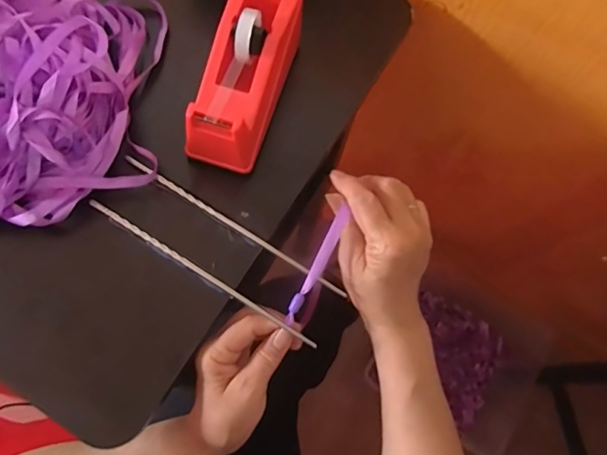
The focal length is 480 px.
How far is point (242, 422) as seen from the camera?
36.3 cm

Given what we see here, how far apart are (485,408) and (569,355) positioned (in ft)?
0.829

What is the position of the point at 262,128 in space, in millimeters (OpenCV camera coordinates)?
(-36, -84, 412)

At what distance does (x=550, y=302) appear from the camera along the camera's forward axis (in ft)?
3.179

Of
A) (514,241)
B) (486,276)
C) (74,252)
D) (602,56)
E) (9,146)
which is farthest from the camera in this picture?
(486,276)

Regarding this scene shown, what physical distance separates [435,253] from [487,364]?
289 millimetres

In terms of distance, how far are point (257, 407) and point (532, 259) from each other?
726mm

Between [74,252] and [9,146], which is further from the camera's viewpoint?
[74,252]

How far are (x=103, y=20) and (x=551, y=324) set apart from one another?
0.964 meters

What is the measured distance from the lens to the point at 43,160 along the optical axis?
0.379 metres

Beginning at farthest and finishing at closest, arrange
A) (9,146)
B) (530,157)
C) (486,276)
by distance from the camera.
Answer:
(486,276)
(530,157)
(9,146)

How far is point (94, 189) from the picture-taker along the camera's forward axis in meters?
0.395

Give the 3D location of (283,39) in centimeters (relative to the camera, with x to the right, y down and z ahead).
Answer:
(-1.7, -15.4, 39.6)

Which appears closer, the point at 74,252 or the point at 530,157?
the point at 74,252

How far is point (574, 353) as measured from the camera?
0.950 metres

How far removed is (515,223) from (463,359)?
1.309ft

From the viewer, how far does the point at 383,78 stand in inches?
25.79

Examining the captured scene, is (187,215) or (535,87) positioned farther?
(535,87)

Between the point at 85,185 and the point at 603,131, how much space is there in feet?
1.773

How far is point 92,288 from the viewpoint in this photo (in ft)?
1.351

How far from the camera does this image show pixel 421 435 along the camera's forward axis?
1.232 feet

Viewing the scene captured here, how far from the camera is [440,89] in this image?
0.618 metres

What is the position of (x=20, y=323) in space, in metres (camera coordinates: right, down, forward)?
(-0.249, 0.085, 0.404)
